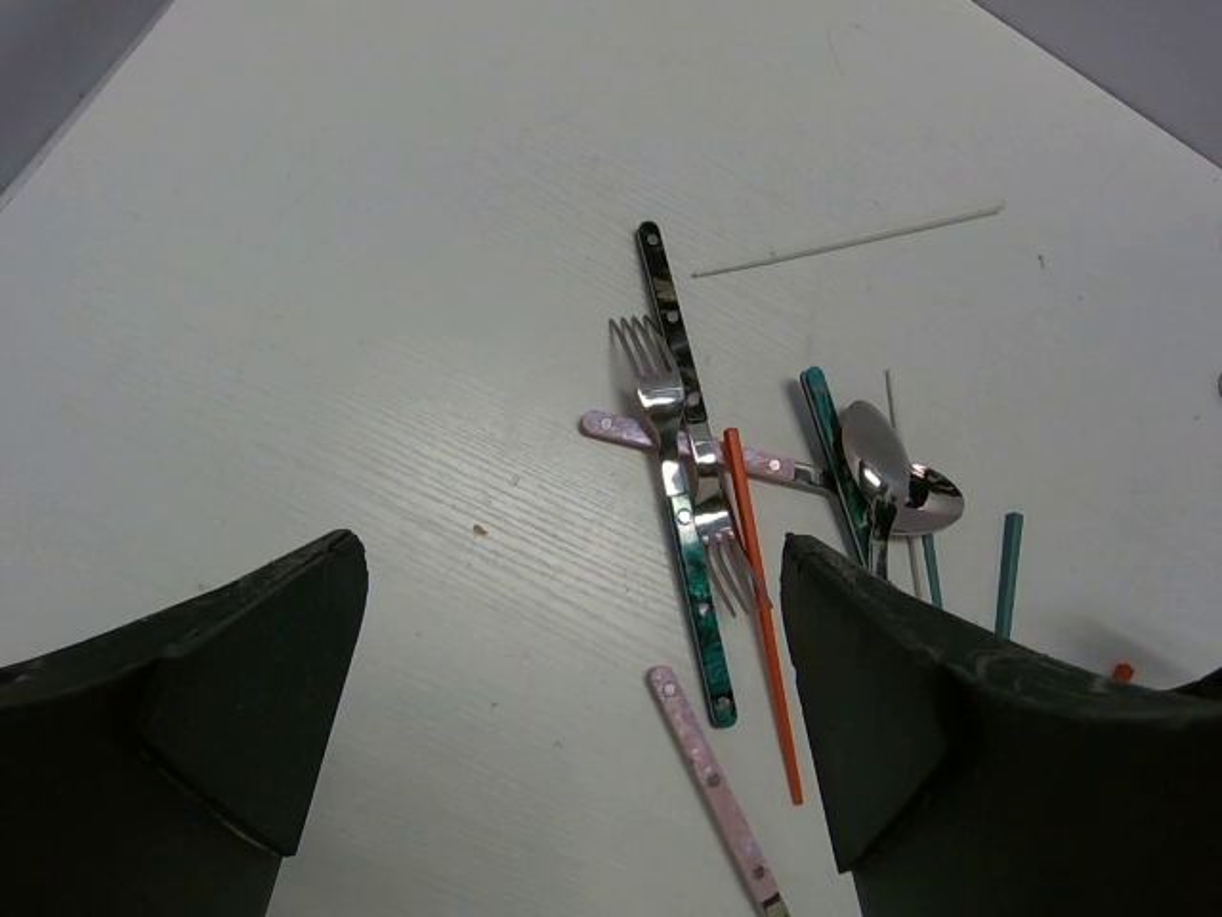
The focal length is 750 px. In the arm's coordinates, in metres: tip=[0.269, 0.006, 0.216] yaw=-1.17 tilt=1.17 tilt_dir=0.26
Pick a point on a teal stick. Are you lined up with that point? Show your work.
Teal stick: at (1012, 539)
Going straight down, the gripper lands at: (450, 614)
Gap right in the picture ≈ 0.317 m
Gap up in the picture ≈ 0.047 m
Picture right, in the arm's axes = (cos(yaw), sin(yaw)) = (cos(-1.17), sin(-1.17)) = (0.390, -0.921)
Picture up, in the arm's axes = (-sin(yaw), cos(yaw)) = (0.921, 0.390)
Move = gap right × picture right + gap up × picture up = 0.317 × (0.390, -0.921) + 0.047 × (0.921, 0.390) = (0.167, -0.274) m
New position = tip + move = (0.269, 0.006) + (0.167, -0.274) = (0.436, -0.268) m
Length of the move = √(0.167² + (-0.274)²) = 0.321 m
Lined up (within 0.02 m)? 0.321 ≥ 0.02, so no
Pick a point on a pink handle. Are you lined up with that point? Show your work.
Pink handle: at (732, 822)
Going straight down, the gripper lands at: (450, 614)
Gap right in the picture ≈ 0.134 m
Gap up in the picture ≈ -0.094 m
Picture right, in the arm's axes = (cos(yaw), sin(yaw)) = (cos(-1.17), sin(-1.17)) = (0.390, -0.921)
Picture up, in the arm's axes = (-sin(yaw), cos(yaw)) = (0.921, 0.390)
Move = gap right × picture right + gap up × picture up = 0.134 × (0.390, -0.921) + (-0.094) × (0.921, 0.390) = (-0.034, -0.160) m
New position = tip + move = (0.269, 0.006) + (-0.034, -0.160) = (0.235, -0.154) m
Length of the move = √((-0.034)² + (-0.160)²) = 0.164 m
Lined up (within 0.02 m)? 0.164 ≥ 0.02, so no
